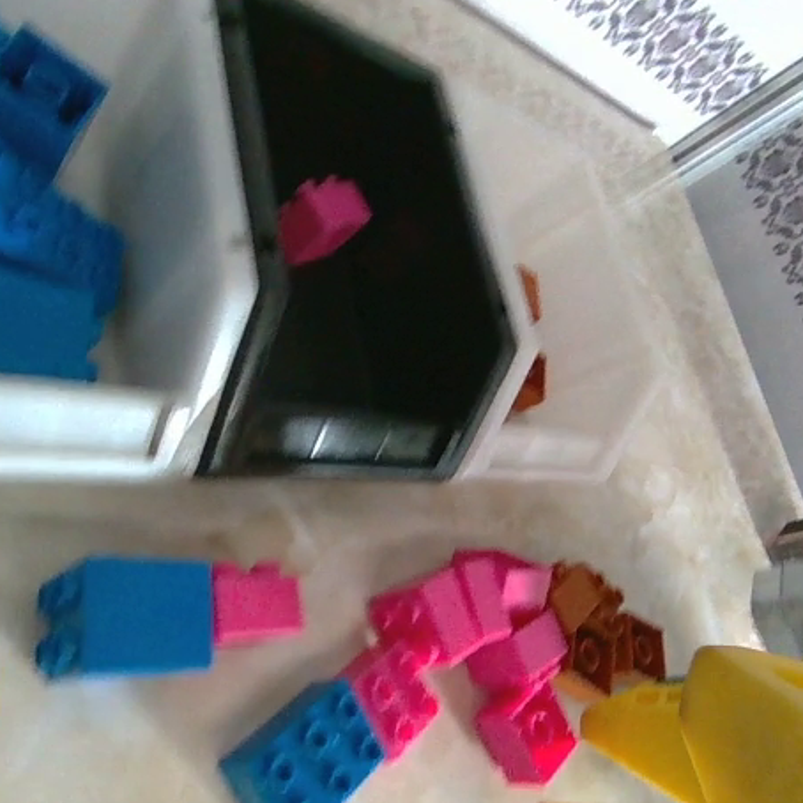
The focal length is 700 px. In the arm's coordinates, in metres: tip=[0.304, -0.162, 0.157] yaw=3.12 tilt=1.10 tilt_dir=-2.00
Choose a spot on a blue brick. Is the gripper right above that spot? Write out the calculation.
Blue brick: at (32, 92)
Where the gripper would land: (15, 739)
Error right in the picture ≈ -0.050 m (measured parallel to the ground, though from here the point appears right of the landing spot)
Error up in the picture ≈ 0.183 m
Picture right, in the arm's axes = (cos(yaw), sin(yaw)) = (cos(3.12), sin(3.12)) = (-1.000, 0.022)
Picture up, in the arm's axes = (-sin(yaw), cos(yaw)) = (-0.022, -1.000)
Move = error right * picture right + error up * picture up = -0.050 * (-1.000, 0.022) + 0.183 * (-0.022, -1.000) = (0.046, -0.184) m
Goal = tip + move = (0.304, -0.162) + (0.046, -0.184) = (0.350, -0.346) m
Distance to move = sqrt(0.046^2 + (-0.184)^2) = 0.190 m
Lined up (within 0.02 m)? 0.190 >= 0.02, so no
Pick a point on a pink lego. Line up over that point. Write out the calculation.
Pink lego: at (257, 605)
Where the gripper would land: (15, 739)
Error right in the picture ≈ 0.054 m
Error up in the picture ≈ 0.040 m
Picture right, in the arm's axes = (cos(yaw), sin(yaw)) = (cos(3.12), sin(3.12)) = (-1.000, 0.022)
Picture up, in the arm's axes = (-sin(yaw), cos(yaw)) = (-0.022, -1.000)
Move = error right * picture right + error up * picture up = 0.054 * (-1.000, 0.022) + 0.040 * (-0.022, -1.000) = (-0.055, -0.039) m
Goal = tip + move = (0.304, -0.162) + (-0.055, -0.039) = (0.249, -0.201) m
Distance to move = sqrt((-0.055)^2 + (-0.039)^2) = 0.067 m
Lined up already (within 0.02 m)? 0.067 >= 0.02, so no
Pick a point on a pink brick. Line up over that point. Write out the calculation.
Pink brick: at (398, 703)
Where the gripper would land: (15, 739)
Error right in the picture ≈ 0.124 m
Error up in the picture ≈ 0.019 m
Picture right, in the arm's axes = (cos(yaw), sin(yaw)) = (cos(3.12), sin(3.12)) = (-1.000, 0.022)
Picture up, in the arm's axes = (-sin(yaw), cos(yaw)) = (-0.022, -1.000)
Move = error right * picture right + error up * picture up = 0.124 * (-1.000, 0.022) + 0.019 * (-0.022, -1.000) = (-0.124, -0.016) m
Goal = tip + move = (0.304, -0.162) + (-0.124, -0.016) = (0.180, -0.178) m
Distance to move = sqrt((-0.124)^2 + (-0.016)^2) = 0.125 m
Lined up already (within 0.02 m)? 0.125 >= 0.02, so no
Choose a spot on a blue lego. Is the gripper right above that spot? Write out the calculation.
Blue lego: at (296, 772)
Where the gripper would land: (15, 739)
Error right in the picture ≈ 0.078 m
Error up in the picture ≈ -0.005 m
Picture right, in the arm's axes = (cos(yaw), sin(yaw)) = (cos(3.12), sin(3.12)) = (-1.000, 0.022)
Picture up, in the arm's axes = (-sin(yaw), cos(yaw)) = (-0.022, -1.000)
Move = error right * picture right + error up * picture up = 0.078 * (-1.000, 0.022) + (-0.005) * (-0.022, -1.000) = (-0.078, 0.007) m
Goal = tip + move = (0.304, -0.162) + (-0.078, 0.007) = (0.226, -0.155) m
Distance to move = sqrt((-0.078)^2 + 0.007^2) = 0.078 m
Lined up (within 0.02 m)? 0.078 >= 0.02, so no
